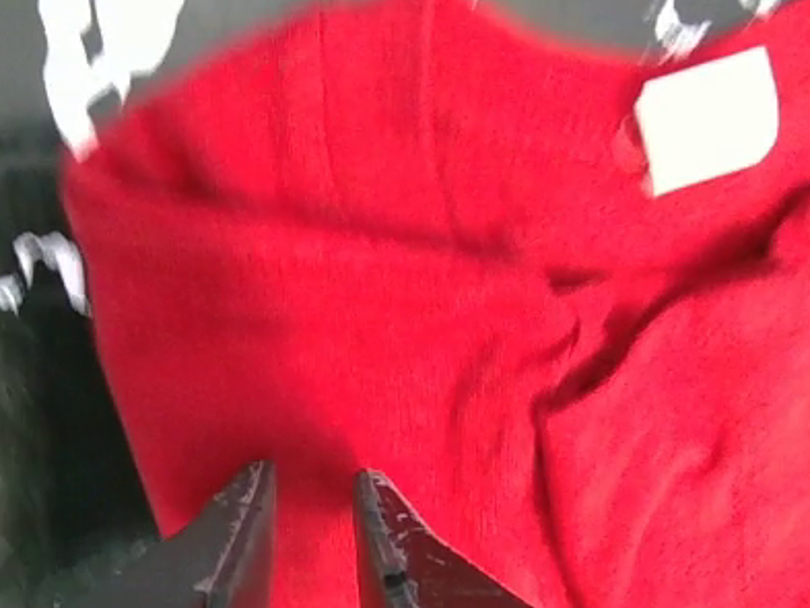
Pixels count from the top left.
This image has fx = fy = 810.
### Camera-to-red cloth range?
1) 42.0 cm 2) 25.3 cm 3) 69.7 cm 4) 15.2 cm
4

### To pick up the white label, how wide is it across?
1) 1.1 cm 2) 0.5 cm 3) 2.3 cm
3

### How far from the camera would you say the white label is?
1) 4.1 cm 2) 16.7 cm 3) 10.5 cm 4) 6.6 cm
2

